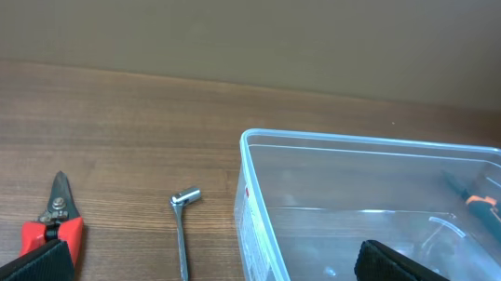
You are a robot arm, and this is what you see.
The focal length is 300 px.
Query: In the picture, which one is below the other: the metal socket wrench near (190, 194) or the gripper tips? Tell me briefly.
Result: The gripper tips appear below the metal socket wrench near (190, 194) in the picture.
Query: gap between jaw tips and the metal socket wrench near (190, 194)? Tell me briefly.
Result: My estimate: 0.235 meters.
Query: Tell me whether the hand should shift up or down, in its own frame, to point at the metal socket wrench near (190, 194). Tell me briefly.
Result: The gripper should go down.
